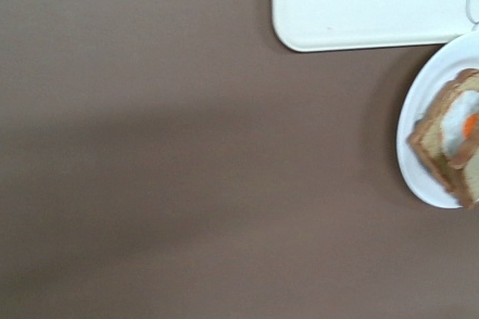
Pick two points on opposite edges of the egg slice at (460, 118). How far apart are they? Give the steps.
True size ≈ 8.1 cm
Endpoints: (442, 147), (478, 91)
Size in the image = sqrt((478 - 442)^2 + (147 - 91)^2) = 67 px
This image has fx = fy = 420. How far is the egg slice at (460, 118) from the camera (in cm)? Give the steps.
Depth = focal length * true size / size in the image = 420 * 8.1 / 67 = 50.8 cm
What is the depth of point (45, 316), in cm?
45.5
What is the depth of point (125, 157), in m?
0.426
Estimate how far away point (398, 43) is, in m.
0.478
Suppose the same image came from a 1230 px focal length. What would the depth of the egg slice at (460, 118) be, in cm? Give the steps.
Depth = focal length * true size / size in the image = 1230 * 8.1 / 67 = 148.7 cm
